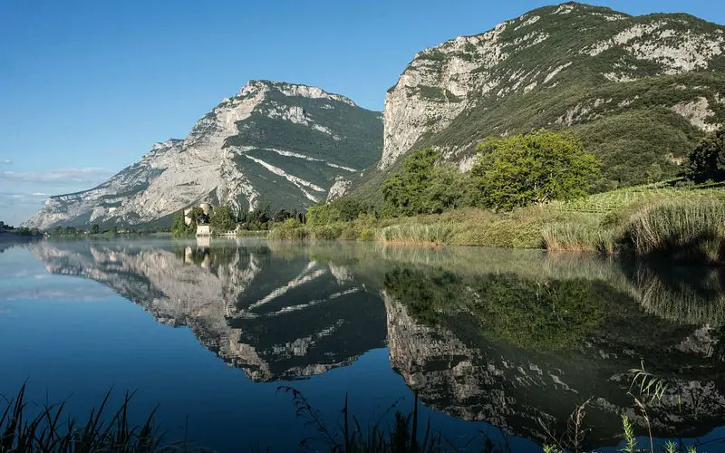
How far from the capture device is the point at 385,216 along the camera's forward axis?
70.6 meters

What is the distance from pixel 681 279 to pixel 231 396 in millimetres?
17045

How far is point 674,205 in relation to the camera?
20.9m

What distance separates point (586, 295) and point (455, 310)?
185 inches

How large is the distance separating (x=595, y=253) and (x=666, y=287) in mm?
14063

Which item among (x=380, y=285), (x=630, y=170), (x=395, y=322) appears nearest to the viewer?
(x=395, y=322)

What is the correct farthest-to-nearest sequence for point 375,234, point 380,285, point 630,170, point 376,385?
point 630,170, point 375,234, point 380,285, point 376,385

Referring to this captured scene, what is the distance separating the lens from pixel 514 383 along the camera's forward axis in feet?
23.3

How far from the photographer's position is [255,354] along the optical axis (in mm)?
9461

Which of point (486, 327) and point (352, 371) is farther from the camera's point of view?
point (486, 327)

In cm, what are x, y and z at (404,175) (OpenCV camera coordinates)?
(618, -750, 6706)

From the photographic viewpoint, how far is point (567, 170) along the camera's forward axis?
5125 cm

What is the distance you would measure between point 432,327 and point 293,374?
4009 millimetres

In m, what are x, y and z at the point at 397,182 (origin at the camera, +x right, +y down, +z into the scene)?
(5.22, -6.57, 68.44)

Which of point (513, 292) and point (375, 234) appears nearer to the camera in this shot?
point (513, 292)

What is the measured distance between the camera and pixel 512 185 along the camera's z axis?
50.1 m

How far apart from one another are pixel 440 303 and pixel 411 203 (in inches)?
2012

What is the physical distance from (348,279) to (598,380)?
48.6ft

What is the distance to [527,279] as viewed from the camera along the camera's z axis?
18203 mm

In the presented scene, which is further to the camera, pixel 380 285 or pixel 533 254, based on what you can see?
pixel 533 254

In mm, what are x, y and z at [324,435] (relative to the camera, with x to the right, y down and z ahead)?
(-453, 2518, 5516)

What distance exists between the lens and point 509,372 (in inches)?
301

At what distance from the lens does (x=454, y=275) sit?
66.6 feet
